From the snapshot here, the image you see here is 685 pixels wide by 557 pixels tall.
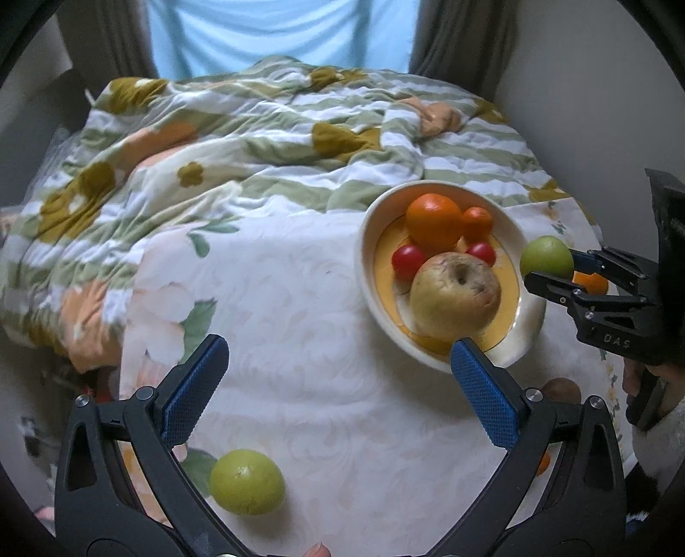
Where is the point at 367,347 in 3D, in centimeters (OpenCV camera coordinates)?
(2.1, 7.0, 21.1)

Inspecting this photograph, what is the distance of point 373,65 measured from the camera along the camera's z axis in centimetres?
109.8

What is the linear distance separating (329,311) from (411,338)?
0.241 feet

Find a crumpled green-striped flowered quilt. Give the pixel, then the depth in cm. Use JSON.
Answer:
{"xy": [256, 142], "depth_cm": 56.0}

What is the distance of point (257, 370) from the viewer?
194 mm

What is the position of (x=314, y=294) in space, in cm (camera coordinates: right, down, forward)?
(-2.4, 2.8, 23.1)

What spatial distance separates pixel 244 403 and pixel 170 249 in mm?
179

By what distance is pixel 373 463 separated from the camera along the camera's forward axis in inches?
6.37

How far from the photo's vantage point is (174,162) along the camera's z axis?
50.6 cm

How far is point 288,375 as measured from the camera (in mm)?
195

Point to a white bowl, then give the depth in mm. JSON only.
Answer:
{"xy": [367, 266], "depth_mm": 223}

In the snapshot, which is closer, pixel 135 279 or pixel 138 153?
pixel 135 279

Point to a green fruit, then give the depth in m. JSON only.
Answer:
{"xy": [546, 256], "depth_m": 0.162}

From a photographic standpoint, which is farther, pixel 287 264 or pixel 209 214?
pixel 209 214

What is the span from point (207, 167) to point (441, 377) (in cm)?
59.6

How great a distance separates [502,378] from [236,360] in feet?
0.635

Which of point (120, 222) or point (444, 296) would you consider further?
point (120, 222)

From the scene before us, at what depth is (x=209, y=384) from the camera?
87 millimetres

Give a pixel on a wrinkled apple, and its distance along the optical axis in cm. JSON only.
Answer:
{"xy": [453, 295], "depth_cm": 16.6}

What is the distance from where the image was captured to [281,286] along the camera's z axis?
0.764 ft

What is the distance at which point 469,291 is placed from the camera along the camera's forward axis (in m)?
0.165

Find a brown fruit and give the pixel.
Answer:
(561, 390)
